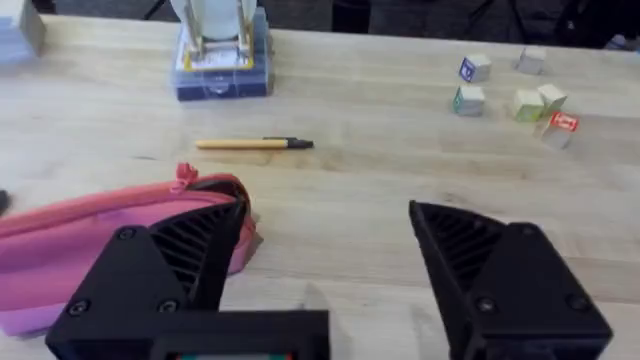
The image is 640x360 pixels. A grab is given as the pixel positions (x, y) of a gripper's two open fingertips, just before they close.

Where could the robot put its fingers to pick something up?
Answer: [[452, 95], [485, 116]]

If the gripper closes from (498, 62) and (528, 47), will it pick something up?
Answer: No

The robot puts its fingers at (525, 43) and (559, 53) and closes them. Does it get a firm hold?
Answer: No

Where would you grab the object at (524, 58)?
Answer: [[511, 60], [546, 67]]

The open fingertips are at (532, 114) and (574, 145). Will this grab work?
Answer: No

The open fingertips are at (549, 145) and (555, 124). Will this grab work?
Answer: Yes

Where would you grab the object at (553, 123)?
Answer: [[532, 128], [575, 142]]

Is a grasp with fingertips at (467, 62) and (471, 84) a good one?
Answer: Yes

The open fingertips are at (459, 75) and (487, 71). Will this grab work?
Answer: Yes

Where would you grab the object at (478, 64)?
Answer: [[453, 60], [485, 88]]

